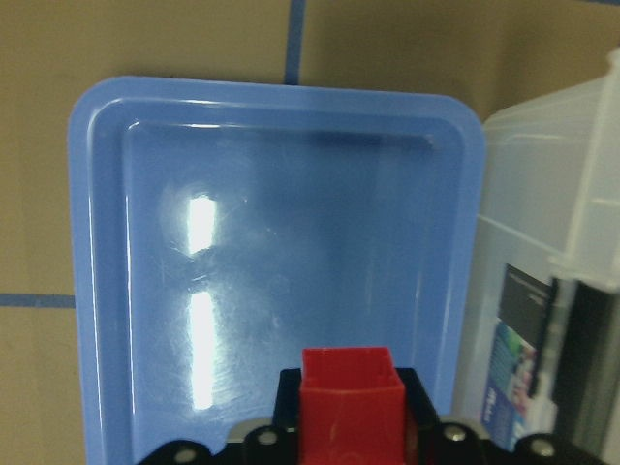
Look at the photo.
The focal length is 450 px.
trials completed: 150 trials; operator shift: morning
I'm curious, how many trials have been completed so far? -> So far, 150 trials have been completed.
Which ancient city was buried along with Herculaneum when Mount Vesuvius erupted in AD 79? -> Pompeii was buried along with Herculaneum in that eruption.
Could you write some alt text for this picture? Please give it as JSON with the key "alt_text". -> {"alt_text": "View from above of an empty blue tray on a tan surface with blue lines, with a translucent bin on the right and a red piece at the bottom edge."}
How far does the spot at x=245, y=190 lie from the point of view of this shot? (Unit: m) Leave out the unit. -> 0.309
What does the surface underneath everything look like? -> Tan with thin blue lines
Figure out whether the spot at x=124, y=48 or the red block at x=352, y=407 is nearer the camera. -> red block at x=352, y=407
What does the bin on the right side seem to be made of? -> Translucent plastic
